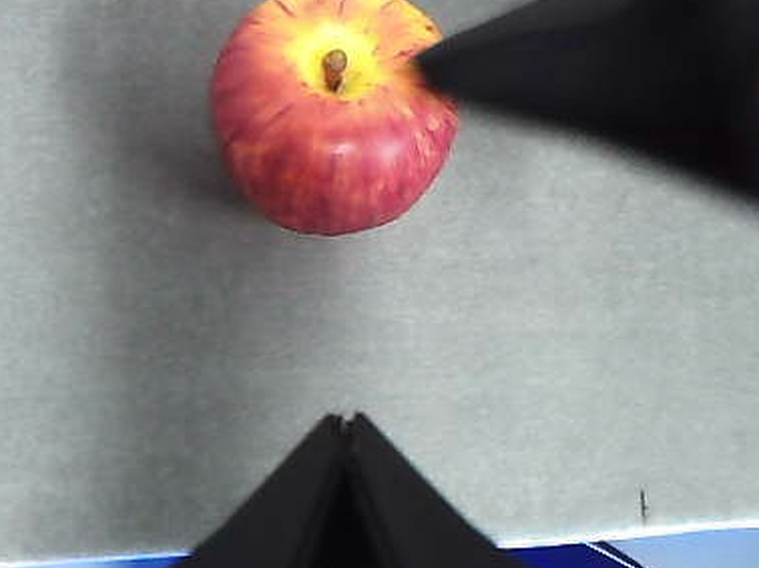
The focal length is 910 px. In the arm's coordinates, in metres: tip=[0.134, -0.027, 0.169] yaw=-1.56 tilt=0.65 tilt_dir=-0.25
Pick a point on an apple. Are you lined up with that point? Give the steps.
Apple: at (336, 133)
Where the gripper would land if lowered straight down: (242, 496)
Offset right in the image ~ 0.016 m
Offset up in the image ~ 0.094 m
Image right, in the arm's axes = (cos(yaw), sin(yaw)) = (cos(-1.56), sin(-1.56)) = (0.011, -1.000)
Image up, in the arm's axes = (-sin(yaw), cos(yaw)) = (1.000, 0.011)
Move = offset right * image right + offset up * image up = 0.016 * (0.011, -1.000) + 0.094 * (1.000, 0.011) = (0.094, -0.015) m
New position = tip + move = (0.134, -0.027) + (0.094, -0.015) = (0.228, -0.042) m
Distance to move = sqrt(0.094**2 + (-0.015)**2) = 0.095 m
Lined up (within 0.02 m)? 0.095 >= 0.02, so no
